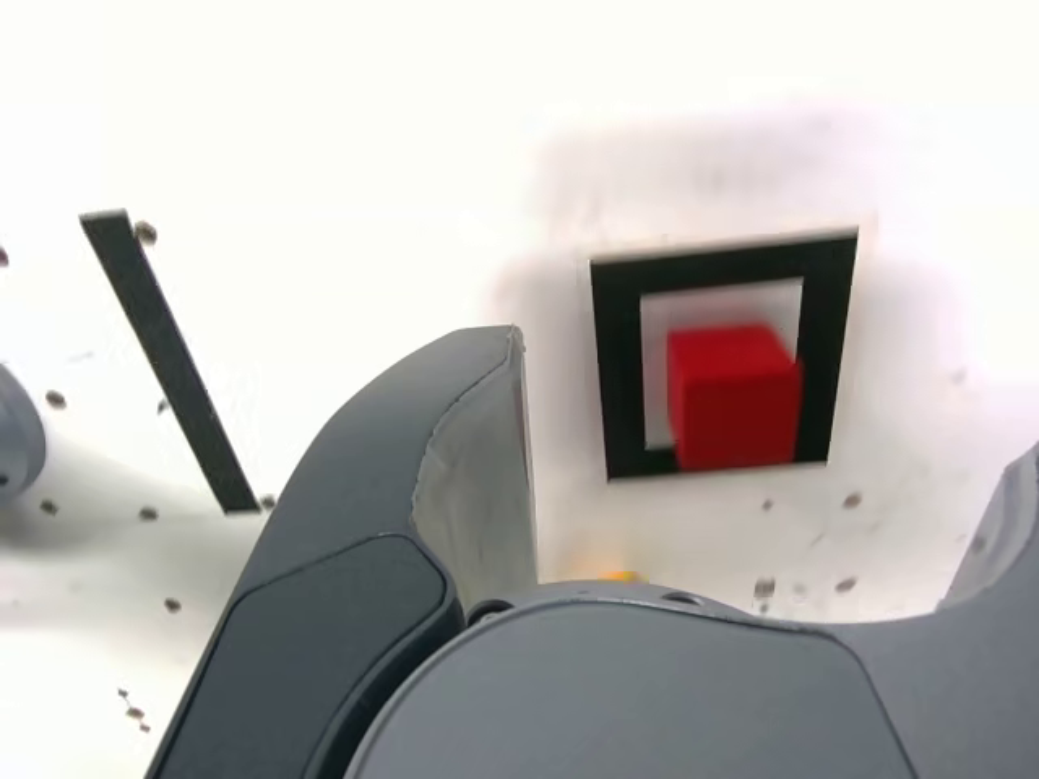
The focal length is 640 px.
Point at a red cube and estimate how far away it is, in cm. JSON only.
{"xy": [734, 380], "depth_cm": 21.8}
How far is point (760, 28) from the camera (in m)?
0.197
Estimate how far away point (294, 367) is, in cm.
26.7
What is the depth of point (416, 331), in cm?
25.7
